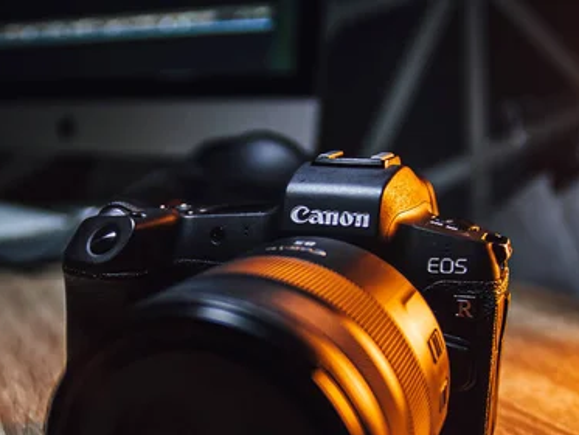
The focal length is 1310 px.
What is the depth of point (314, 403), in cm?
30.5
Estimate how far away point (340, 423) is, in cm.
30.4
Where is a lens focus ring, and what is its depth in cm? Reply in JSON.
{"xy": [356, 311], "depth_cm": 33.6}
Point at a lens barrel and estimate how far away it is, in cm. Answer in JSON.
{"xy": [250, 434], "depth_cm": 31.7}
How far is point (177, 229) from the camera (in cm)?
41.2
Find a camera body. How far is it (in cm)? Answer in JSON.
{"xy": [322, 212], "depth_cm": 39.2}
